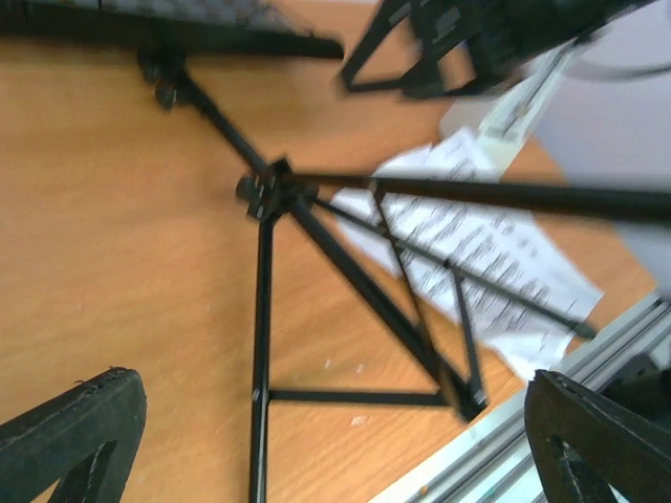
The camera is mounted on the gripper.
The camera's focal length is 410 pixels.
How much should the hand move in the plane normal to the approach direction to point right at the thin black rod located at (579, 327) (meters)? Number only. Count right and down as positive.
0.240, 0.175
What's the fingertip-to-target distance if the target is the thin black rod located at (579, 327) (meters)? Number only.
0.396
